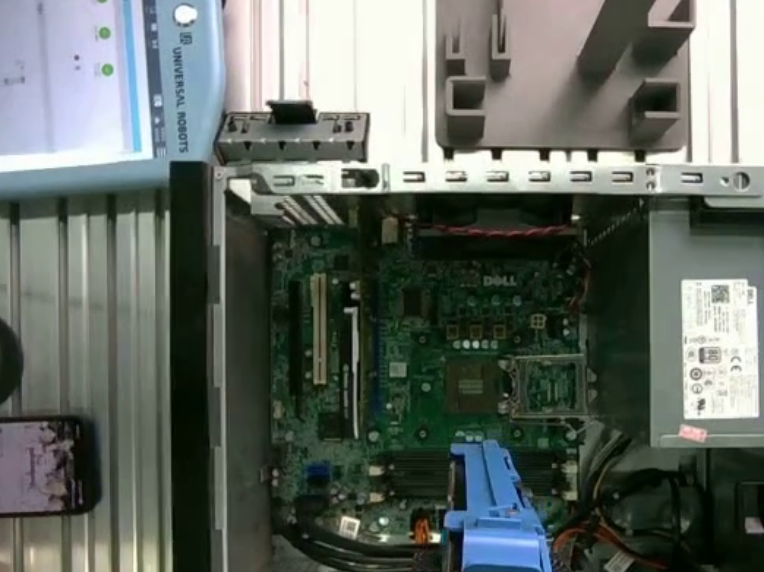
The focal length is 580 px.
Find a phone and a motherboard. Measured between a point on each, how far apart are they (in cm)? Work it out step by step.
Phone: pixel (41, 467), depth: about 45.9 cm
Motherboard: pixel (458, 372), depth: about 46.0 cm
Difference across the image: about 34.4 cm
Depth difference = 46.0 - 45.9 = 0.1 cm
Total distance = sqrt(difference across the image^2 + depth difference^2) = sqrt(34.4^2 + 0.1^2) = 34.4 cm
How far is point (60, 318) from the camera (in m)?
0.473
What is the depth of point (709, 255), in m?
0.322
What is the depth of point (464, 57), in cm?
44.7
